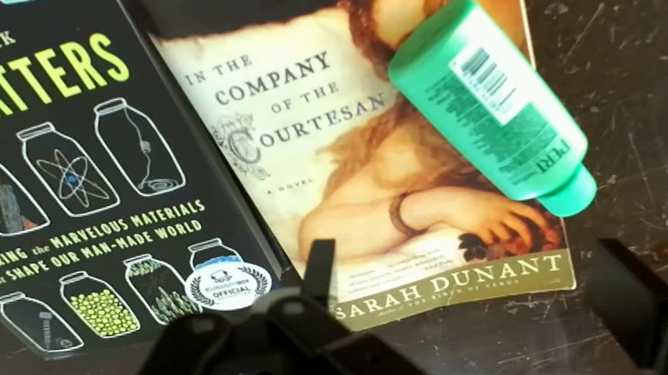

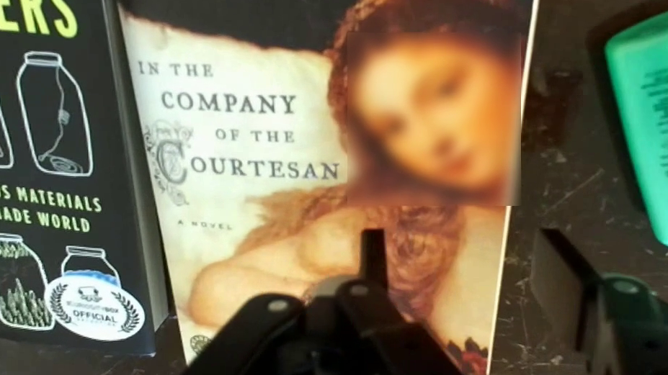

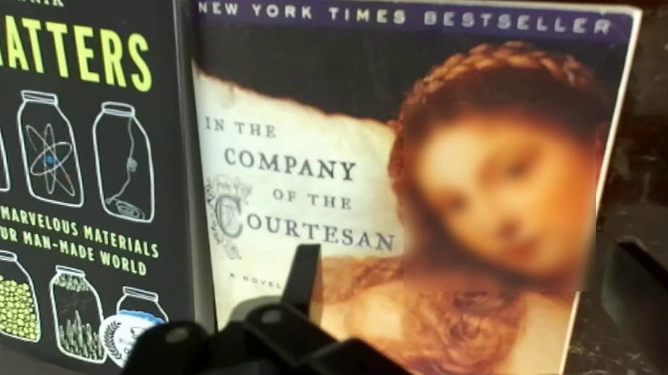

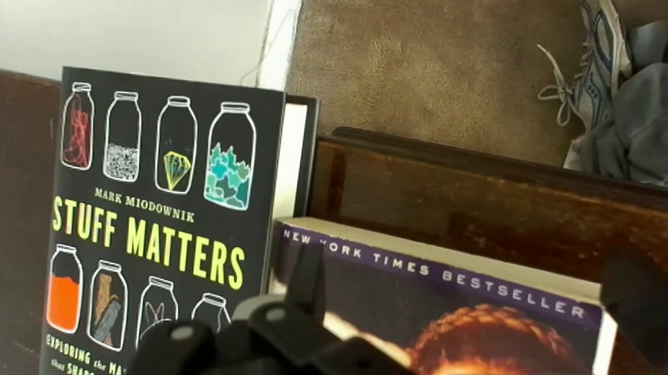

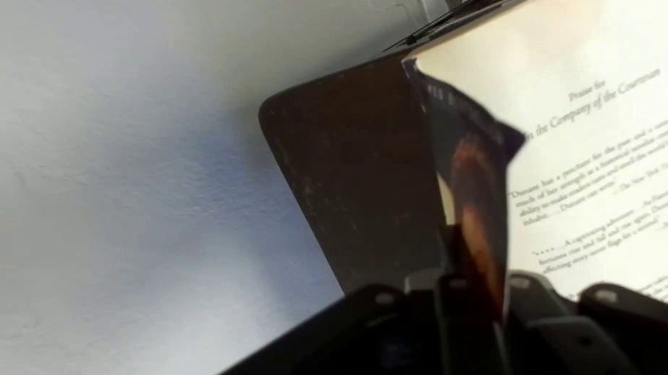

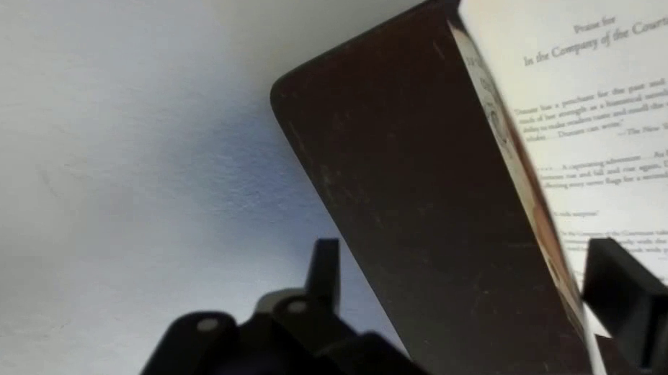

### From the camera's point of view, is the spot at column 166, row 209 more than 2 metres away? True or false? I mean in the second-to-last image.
false

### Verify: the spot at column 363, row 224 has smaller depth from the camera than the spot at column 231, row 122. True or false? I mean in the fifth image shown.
true

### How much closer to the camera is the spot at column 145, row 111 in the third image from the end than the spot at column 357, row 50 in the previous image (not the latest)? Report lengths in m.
0.759

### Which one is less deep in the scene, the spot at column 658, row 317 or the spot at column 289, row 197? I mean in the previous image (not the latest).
spot at column 658, row 317

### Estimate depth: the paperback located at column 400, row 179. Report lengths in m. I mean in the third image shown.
0.167

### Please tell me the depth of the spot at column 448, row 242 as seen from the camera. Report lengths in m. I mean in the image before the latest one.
0.151

